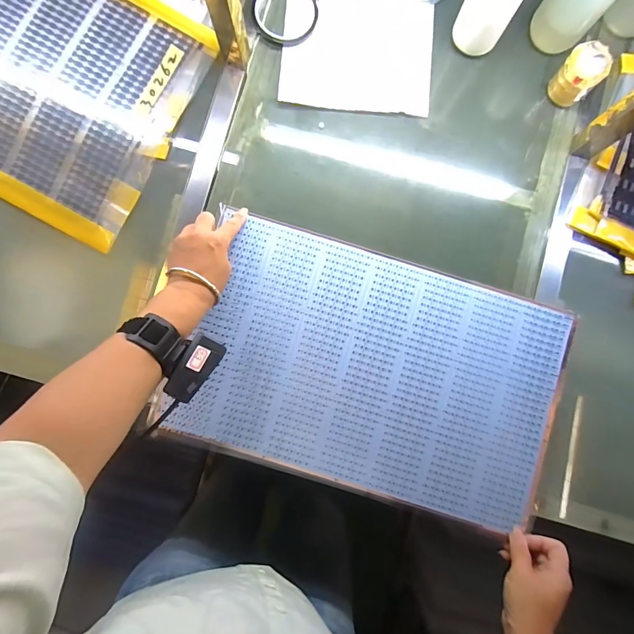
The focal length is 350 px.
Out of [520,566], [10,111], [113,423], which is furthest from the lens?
[10,111]

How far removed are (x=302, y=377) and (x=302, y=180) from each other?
27.1 centimetres

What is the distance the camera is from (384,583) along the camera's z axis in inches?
41.91

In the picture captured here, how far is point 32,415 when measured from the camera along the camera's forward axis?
275 mm

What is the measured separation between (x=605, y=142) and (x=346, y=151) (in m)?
0.345

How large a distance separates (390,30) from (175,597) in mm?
690

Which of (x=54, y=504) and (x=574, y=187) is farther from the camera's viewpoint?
(x=574, y=187)

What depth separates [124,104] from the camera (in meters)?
0.474

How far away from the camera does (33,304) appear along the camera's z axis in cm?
49.9

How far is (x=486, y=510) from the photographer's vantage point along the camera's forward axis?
0.470 meters

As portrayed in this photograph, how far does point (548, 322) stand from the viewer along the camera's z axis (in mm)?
483

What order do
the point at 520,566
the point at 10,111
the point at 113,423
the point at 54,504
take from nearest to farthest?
1. the point at 54,504
2. the point at 113,423
3. the point at 520,566
4. the point at 10,111

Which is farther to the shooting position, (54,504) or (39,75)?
(39,75)

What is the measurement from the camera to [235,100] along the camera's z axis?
498 millimetres

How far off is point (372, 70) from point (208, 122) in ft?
0.797

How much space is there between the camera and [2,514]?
20.7 cm

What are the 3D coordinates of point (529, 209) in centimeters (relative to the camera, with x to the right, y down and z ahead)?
(29.7, -15.0, 49.5)

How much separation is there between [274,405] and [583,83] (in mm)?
582

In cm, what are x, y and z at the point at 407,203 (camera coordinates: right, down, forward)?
(12.5, -15.7, 48.8)

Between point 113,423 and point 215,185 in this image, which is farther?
point 215,185

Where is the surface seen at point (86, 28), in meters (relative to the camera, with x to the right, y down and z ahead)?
(-0.312, -0.389, 0.478)

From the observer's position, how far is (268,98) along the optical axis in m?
0.500

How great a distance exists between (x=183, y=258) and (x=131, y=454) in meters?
0.457
